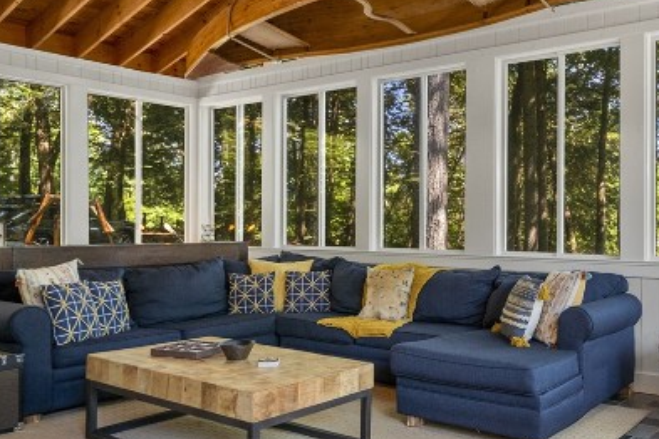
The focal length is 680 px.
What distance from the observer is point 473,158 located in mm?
5711

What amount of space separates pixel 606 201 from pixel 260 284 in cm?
289

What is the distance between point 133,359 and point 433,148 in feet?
11.1

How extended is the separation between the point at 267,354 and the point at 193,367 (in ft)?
1.53

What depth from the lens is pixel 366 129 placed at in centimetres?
667

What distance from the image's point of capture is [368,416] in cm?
358

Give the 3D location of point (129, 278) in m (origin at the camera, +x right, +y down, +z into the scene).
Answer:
(-1.46, 0.46, 5.47)

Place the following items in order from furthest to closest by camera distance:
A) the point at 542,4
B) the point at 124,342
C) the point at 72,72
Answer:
1. the point at 72,72
2. the point at 124,342
3. the point at 542,4

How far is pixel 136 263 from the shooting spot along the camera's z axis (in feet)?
20.7

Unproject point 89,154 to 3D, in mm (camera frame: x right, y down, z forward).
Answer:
(-2399, -648, 7603)

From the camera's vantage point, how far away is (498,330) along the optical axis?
4304 mm

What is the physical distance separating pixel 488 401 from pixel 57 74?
5.67 metres

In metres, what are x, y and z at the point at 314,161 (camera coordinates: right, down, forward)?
(-0.12, -0.60, 7.35)

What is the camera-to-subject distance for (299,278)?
19.1 ft

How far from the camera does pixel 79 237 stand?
746cm

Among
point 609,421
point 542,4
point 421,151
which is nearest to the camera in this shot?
point 542,4

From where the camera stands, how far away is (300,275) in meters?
5.83

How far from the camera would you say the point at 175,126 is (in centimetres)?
843

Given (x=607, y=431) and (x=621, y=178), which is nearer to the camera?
(x=607, y=431)

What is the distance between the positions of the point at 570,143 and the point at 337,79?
268 centimetres

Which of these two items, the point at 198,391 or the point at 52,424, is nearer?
the point at 198,391

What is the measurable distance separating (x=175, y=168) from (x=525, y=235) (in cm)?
447

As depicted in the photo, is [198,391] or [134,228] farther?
[134,228]
